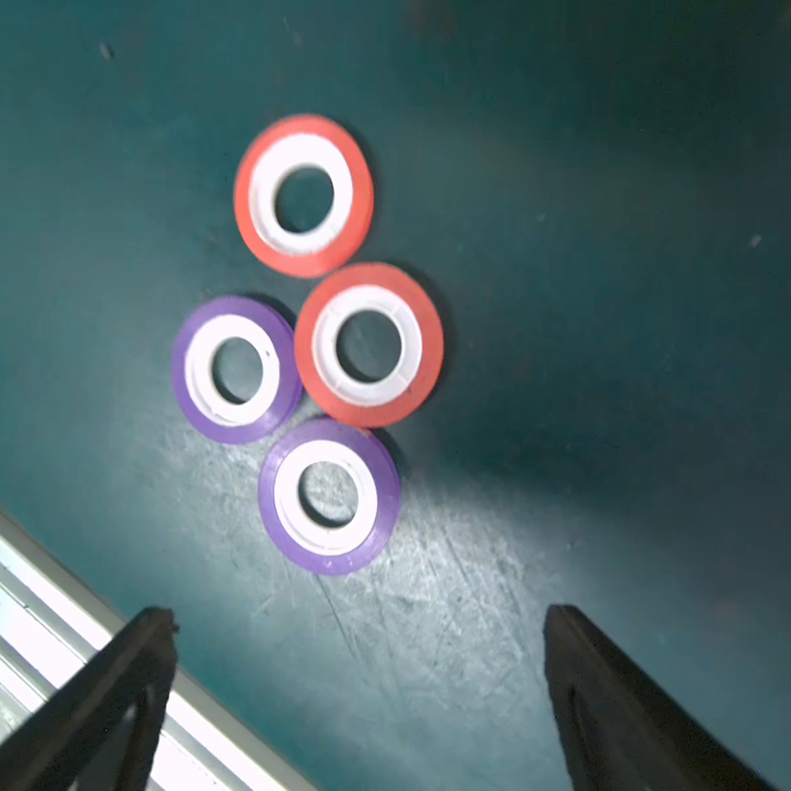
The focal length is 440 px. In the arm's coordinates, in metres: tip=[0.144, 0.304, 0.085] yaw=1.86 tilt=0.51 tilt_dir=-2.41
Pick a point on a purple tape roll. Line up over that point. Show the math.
Purple tape roll: pixel (323, 550)
Where the gripper would land: (392, 536)
Error right in the picture ≈ -0.026 m
Error up in the picture ≈ -0.007 m
Picture right, in the arm's axes = (cos(yaw), sin(yaw)) = (cos(1.86), sin(1.86)) = (-0.285, 0.958)
Picture up, in the arm's axes = (-sin(yaw), cos(yaw)) = (-0.958, -0.285)
Move = error right × picture right + error up × picture up = -0.026 × (-0.285, 0.958) + (-0.007) × (-0.958, -0.285) = (0.014, -0.023) m
Goal = tip + move = (0.144, 0.304) + (0.014, -0.023) = (0.158, 0.281) m
Distance to move = √(0.014² + (-0.023)²) = 0.027 m
Lined up to begin with (within 0.02 m)? 0.027 ≥ 0.02, so no
